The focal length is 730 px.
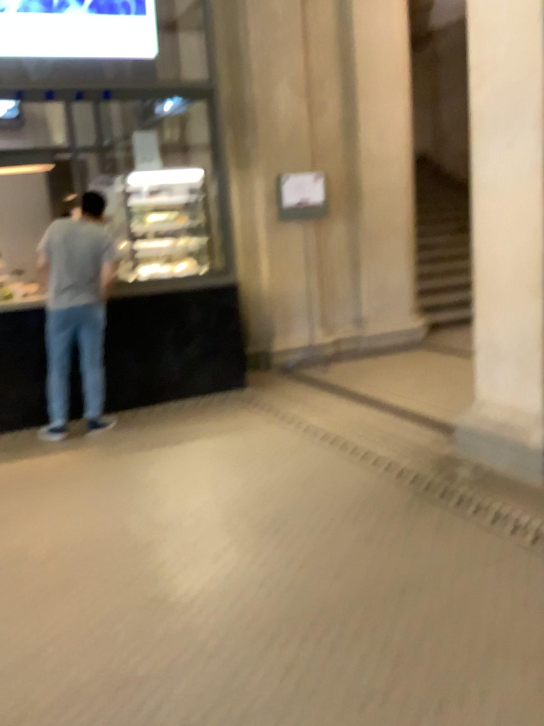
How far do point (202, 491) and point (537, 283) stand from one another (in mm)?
2090

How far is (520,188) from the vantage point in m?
3.73

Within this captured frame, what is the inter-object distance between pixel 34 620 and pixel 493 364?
2701mm

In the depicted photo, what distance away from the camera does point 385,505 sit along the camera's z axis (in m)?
3.64

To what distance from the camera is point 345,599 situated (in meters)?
2.78

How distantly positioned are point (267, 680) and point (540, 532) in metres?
1.50

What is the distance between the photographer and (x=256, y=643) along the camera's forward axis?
8.33ft

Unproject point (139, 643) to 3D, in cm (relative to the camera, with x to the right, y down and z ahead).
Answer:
(-47, 100, 259)

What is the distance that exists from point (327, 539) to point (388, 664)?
97 cm

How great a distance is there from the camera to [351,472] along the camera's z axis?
4147mm

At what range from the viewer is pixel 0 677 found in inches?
96.4

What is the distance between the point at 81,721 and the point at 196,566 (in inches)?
39.2

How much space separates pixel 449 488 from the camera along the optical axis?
379 cm

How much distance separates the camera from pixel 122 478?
435 centimetres

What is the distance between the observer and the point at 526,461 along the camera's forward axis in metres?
3.85

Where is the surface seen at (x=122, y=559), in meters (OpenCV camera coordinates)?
(-0.67, 0.88, 3.26)

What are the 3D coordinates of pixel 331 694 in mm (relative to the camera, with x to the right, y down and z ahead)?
(184, 1025, 2235)
